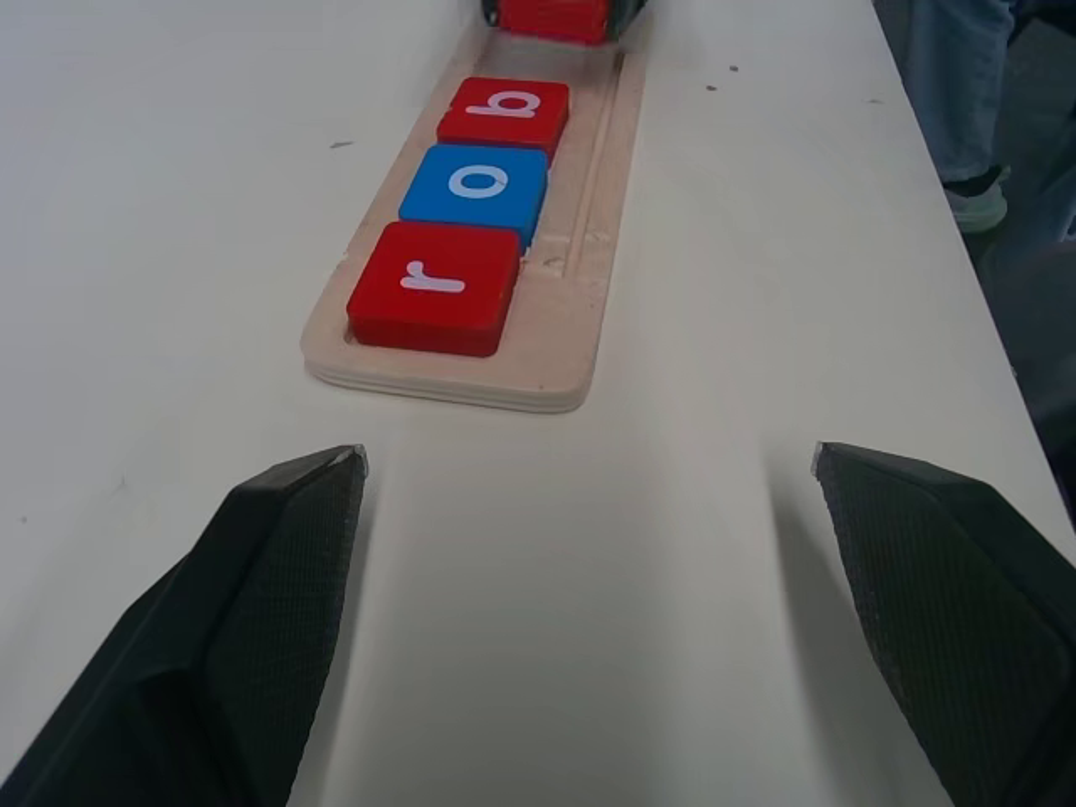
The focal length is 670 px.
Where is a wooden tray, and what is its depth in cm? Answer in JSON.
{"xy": [540, 370], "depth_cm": 12.9}
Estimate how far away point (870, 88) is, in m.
0.20
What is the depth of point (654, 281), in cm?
15.2
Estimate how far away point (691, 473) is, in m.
0.12
